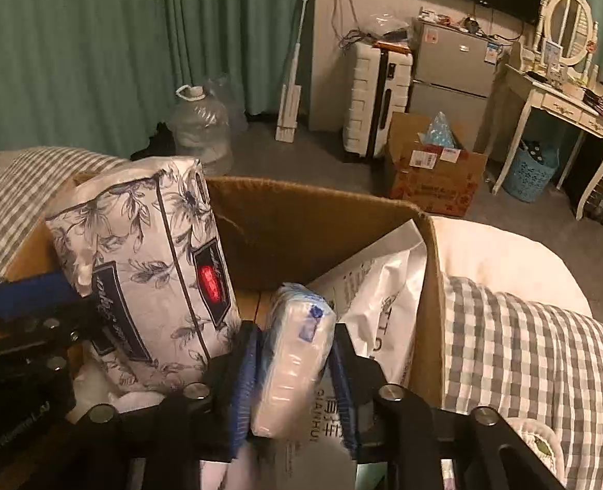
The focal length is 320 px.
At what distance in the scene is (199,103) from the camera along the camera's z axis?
122.2cm

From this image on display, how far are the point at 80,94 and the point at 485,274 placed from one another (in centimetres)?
151.2

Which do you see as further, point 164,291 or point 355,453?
point 164,291

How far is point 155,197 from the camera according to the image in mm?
96

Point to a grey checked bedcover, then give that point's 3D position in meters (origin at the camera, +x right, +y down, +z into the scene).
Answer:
(542,366), at (0.184, 0.091, 0.176)

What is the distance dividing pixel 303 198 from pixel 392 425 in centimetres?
10.1

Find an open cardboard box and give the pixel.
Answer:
[320,198]

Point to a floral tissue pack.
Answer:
[138,252]

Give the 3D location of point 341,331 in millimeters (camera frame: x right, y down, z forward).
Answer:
(14, 31, 110)

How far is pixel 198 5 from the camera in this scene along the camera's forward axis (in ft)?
4.615

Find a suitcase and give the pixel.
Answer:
[374, 102]

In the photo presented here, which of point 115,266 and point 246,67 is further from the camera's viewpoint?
point 246,67

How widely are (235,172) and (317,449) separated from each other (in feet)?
4.983

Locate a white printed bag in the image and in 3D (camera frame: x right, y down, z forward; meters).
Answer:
(379, 294), at (0.031, 0.019, 0.123)

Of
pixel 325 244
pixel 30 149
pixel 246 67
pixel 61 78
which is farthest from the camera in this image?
pixel 246 67

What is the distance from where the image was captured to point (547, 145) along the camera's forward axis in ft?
4.598

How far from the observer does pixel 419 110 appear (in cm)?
132.5

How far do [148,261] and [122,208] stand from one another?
2.0 centimetres

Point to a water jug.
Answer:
[199, 123]

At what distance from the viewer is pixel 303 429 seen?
4.06 inches

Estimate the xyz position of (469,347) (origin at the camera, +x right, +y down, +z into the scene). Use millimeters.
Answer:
(123, 74, 200)

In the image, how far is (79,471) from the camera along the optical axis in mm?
44

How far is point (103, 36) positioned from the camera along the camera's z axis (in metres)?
1.017
